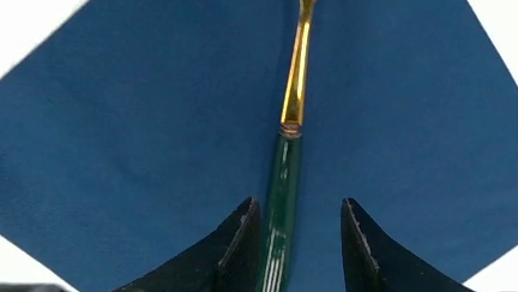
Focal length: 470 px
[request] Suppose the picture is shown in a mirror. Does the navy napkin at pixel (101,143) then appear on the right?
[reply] Yes
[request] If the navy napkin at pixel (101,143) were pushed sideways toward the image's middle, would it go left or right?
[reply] Right
